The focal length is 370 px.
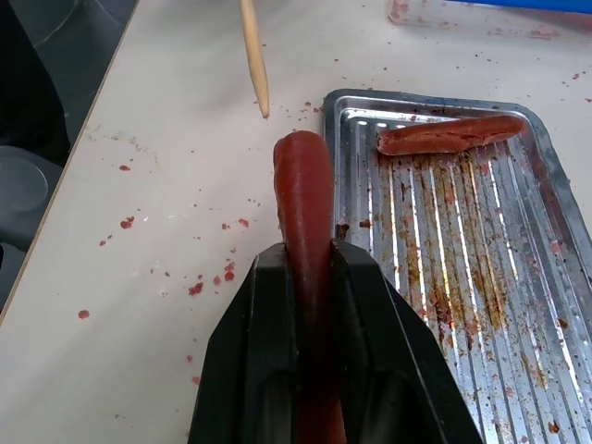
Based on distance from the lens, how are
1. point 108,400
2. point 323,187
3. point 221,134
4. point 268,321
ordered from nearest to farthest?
point 268,321
point 323,187
point 108,400
point 221,134

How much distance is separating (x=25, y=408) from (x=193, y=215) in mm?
106

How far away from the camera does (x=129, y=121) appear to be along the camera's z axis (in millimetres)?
220

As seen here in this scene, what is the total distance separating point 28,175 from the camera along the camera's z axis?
0.351 metres

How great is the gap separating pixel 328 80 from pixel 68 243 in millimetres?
186

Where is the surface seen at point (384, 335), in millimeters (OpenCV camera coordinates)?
(16, 19, 61)

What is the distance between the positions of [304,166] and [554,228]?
0.583ft

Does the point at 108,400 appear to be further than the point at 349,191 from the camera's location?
No

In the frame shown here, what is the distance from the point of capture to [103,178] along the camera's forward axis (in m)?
0.199

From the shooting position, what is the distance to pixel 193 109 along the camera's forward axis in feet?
0.750

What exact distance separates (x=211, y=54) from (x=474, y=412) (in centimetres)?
25.9

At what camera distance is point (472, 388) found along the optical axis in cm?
16.2

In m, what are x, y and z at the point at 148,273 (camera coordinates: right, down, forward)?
(-0.068, 0.026, 0.175)

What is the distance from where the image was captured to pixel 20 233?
344 mm

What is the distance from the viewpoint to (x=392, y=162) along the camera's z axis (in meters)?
0.213

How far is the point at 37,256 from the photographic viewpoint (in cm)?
17.2

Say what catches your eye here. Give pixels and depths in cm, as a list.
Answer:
- sausage (303, 199): 9.0 cm

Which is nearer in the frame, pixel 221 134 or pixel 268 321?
pixel 268 321
